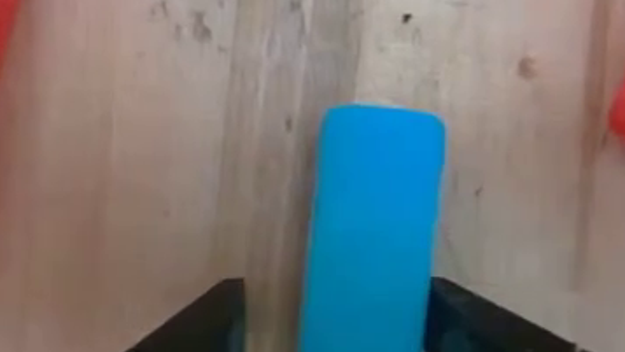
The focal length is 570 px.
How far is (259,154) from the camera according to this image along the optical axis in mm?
101

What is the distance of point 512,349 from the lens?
2.99 inches

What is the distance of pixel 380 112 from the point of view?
0.289ft

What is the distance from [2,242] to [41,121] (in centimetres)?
2.3

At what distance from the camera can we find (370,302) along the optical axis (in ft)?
0.29

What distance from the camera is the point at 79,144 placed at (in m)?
0.10

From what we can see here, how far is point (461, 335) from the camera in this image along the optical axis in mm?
88

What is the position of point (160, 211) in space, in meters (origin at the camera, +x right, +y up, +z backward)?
(-0.027, -0.006, -0.101)

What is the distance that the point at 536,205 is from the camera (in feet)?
0.34

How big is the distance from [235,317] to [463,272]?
0.138ft

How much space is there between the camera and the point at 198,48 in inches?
3.97

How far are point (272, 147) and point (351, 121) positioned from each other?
0.02 metres

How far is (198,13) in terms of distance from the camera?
0.331ft

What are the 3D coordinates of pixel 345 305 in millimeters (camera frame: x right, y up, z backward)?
(5, -21, -90)

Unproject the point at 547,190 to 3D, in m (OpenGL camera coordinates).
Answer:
(0.041, -0.003, -0.103)

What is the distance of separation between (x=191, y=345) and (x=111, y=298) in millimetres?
33

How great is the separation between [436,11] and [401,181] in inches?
1.34

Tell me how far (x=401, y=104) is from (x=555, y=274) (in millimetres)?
41
